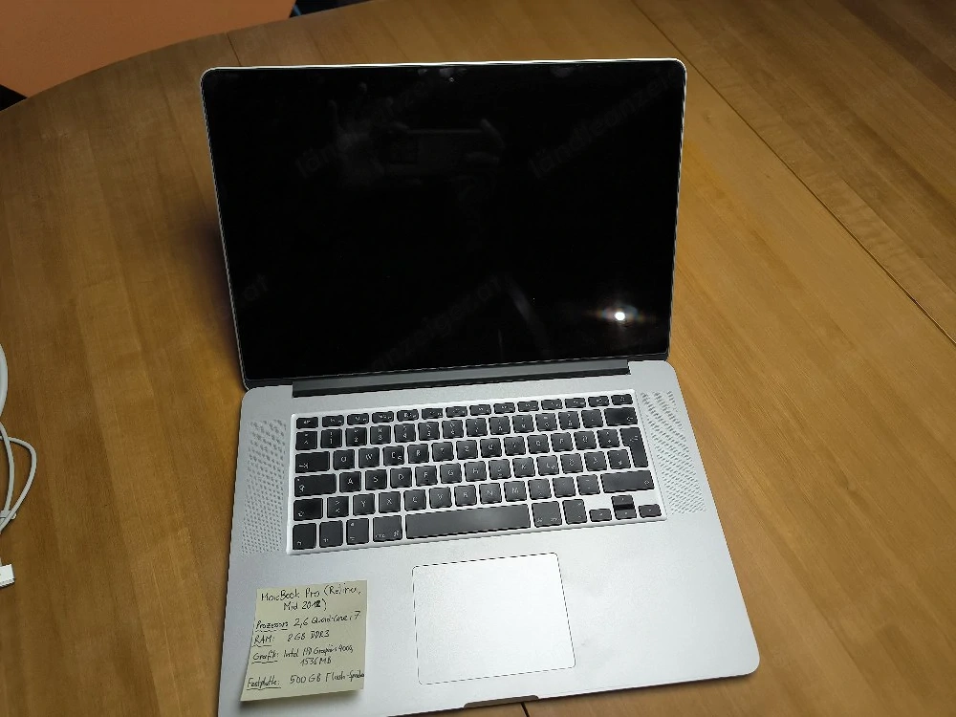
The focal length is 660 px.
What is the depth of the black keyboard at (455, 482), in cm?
51.5
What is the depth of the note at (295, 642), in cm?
44.2
